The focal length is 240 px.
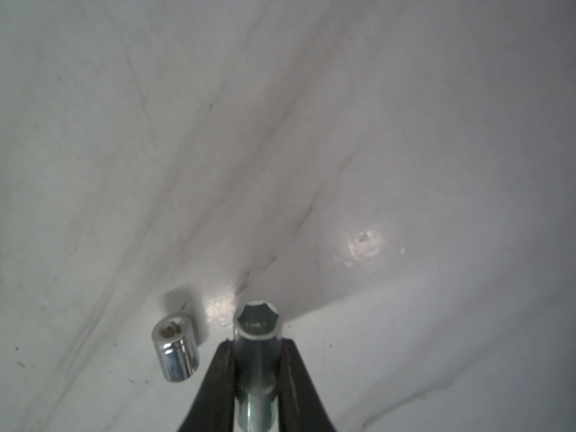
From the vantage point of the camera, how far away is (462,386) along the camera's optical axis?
0.384 feet

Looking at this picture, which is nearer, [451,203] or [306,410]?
[306,410]

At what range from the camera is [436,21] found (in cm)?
7.2

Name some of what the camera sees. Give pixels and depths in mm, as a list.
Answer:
- chrome socket (256, 370): 79 mm
- shorter socket (174, 351): 93 mm

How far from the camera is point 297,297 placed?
101 mm

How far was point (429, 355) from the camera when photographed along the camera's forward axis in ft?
0.365

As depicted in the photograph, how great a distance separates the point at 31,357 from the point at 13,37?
0.465 feet

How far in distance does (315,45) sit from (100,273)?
0.116 metres

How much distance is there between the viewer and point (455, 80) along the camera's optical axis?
0.253 ft

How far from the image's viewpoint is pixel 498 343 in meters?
0.110

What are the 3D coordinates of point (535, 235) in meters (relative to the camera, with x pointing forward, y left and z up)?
(0.094, -0.083, -0.006)

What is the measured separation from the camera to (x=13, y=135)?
2.98 inches

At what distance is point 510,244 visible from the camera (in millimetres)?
95

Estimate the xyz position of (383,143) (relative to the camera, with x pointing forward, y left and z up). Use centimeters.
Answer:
(8.2, -3.0, 2.2)

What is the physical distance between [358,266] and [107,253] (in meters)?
0.102

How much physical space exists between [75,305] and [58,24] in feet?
0.346

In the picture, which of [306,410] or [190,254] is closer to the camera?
[306,410]

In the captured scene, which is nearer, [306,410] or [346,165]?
[306,410]
